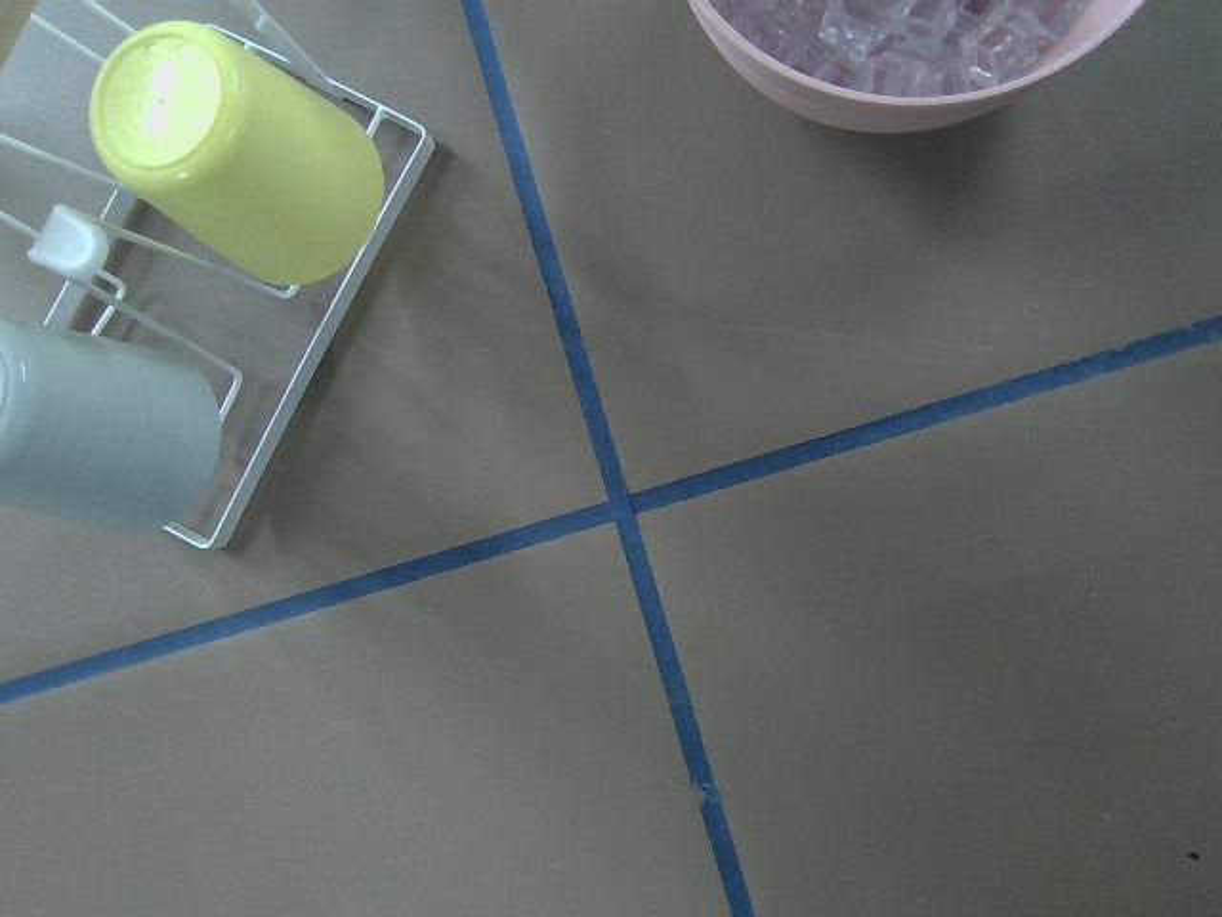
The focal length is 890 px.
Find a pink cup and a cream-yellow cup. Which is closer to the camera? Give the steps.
Pink cup: at (850, 109), depth ≈ 33.7 cm
Cream-yellow cup: at (205, 128), depth ≈ 27.6 cm
Depths: 27.6 < 33.7
Closer to the camera: cream-yellow cup
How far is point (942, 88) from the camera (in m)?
0.37
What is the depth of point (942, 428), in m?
0.40
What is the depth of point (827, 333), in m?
0.41
